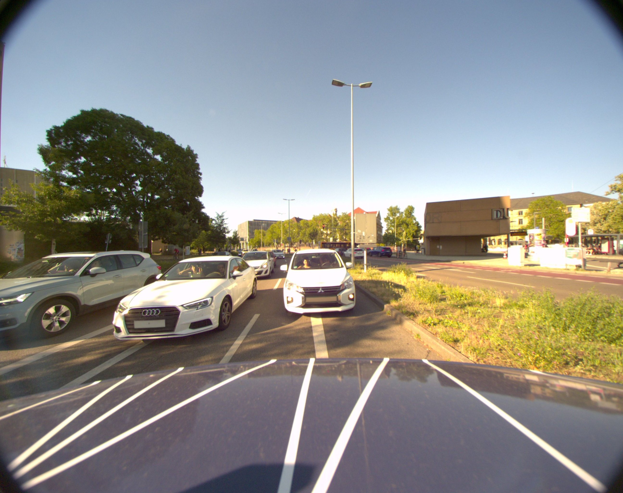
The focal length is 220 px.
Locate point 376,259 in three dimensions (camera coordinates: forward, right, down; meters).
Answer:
(27.34, 7.94, 1.33)

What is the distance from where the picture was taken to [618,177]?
50.1m

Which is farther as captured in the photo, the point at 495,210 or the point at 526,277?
the point at 495,210

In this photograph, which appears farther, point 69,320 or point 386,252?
point 386,252

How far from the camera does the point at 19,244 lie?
13107mm

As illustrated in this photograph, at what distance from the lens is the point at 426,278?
454 inches

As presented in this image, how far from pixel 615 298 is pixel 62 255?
45.7 meters

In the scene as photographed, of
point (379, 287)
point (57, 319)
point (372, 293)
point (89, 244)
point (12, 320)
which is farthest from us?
point (89, 244)

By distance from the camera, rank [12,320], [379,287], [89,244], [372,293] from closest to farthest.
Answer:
[12,320] → [372,293] → [379,287] → [89,244]

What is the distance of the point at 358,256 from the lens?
96.1 ft

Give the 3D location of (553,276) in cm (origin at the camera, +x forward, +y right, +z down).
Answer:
(1095, 1205, 136)

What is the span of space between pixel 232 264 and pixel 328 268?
265 cm

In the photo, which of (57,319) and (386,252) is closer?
(57,319)

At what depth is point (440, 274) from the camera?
41.7ft

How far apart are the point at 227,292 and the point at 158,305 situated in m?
1.25

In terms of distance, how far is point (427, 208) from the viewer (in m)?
30.7

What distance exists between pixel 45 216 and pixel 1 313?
8.64 m

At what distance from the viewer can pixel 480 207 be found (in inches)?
1104

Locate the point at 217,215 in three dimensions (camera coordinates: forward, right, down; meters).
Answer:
(33.30, -14.55, -5.12)

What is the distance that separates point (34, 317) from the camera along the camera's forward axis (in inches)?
154

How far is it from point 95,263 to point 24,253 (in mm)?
14627

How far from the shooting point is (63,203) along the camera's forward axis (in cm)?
947

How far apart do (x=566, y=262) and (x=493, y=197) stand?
19214mm
